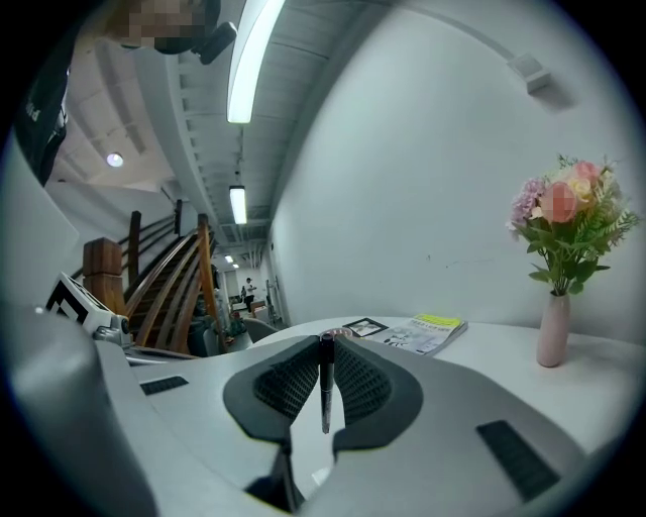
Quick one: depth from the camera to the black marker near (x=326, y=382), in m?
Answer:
Around 0.107 m
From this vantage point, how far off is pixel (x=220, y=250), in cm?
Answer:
Around 370.2 cm
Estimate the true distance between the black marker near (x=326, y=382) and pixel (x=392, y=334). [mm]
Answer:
Around 390 mm
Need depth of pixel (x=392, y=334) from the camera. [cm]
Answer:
Around 41.6 cm
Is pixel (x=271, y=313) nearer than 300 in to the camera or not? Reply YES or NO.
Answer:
YES
